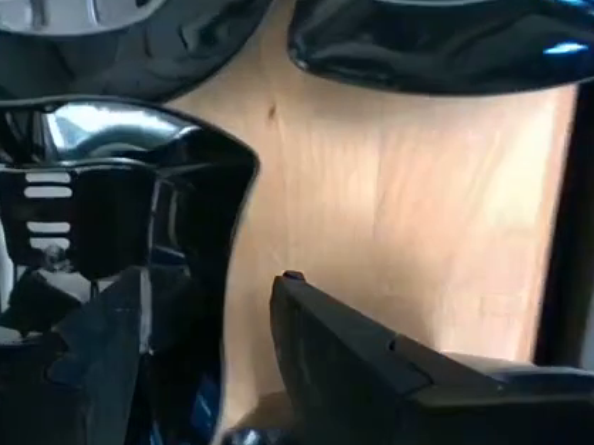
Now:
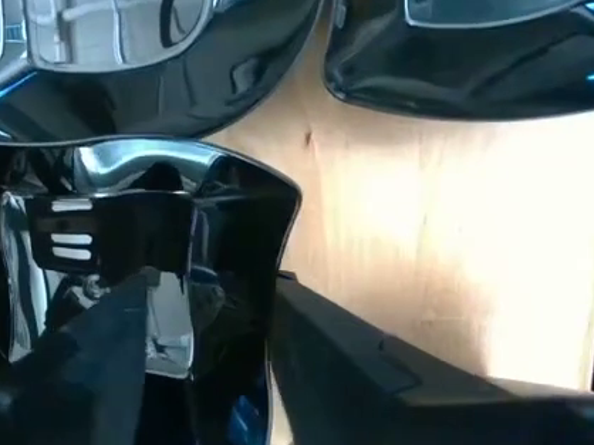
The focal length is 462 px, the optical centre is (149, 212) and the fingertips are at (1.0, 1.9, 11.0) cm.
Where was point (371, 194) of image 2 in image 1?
[331, 168]
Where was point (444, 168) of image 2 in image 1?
[403, 144]
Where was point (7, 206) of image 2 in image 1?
out of view
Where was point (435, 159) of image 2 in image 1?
[395, 136]
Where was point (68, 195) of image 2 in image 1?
[33, 165]
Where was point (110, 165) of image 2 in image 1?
[75, 133]
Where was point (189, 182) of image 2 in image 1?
[153, 152]
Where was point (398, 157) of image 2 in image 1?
[359, 132]
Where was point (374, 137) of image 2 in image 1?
[335, 112]
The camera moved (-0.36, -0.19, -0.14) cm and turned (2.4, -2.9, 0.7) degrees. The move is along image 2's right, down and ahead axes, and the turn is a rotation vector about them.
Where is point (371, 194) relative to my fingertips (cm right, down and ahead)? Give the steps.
Same point in image 1: (331, 168)
Lens distortion: small
Corrected for the turn = (331, 168) rotated by (-2.4, 2.9, -0.7) degrees = (357, 184)
Shift in x = 357 - 371 = -14 px
Pixels from centre = 357 - 149 = 208 px
Depth = (focal length × move right - pixels from centre × move ahead) / shift = (462 × (-0.36) - 208 × (-0.14)) / (-14) = (-166.32 - (-29.12)) / (-14) = -137.2 / (-14) = 9.8 cm
Right of the camera = (x - centre x) × depth / focal length = (371 - 149) × 9.8 / 462 = 4.7 cm
Down from the camera = (y - centre y) × depth / focal length = (194 - 212) × 9.8 / 462 = -0.4 cm
From the fingertips = (right, down, depth) - fingertips = (4.7, -0.4, 9.8) - (1.0, 1.9, 11.0) = (3.7, -2.3, -1.2) cm
Between the fingers? no
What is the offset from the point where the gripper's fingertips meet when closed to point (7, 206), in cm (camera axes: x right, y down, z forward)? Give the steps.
Same point in image 1: out of view, so can't triangulate
Depth ≈ 9.9 cm
Right of the camera = (x - centre x) × depth / focal length = (7 - 149) × 9.9 / 462 = -3.0 cm
Down from the camera = (y - centre y) × depth / focal length = (206 - 212) × 9.9 / 462 = -0.1 cm
From the fingertips = (right, down, depth) - fingertips = (-3.0, -0.1, 9.9) - (1.0, 1.9, 11.0) = (-4.0, -2.0, -1.1) cm
Between the fingers? no
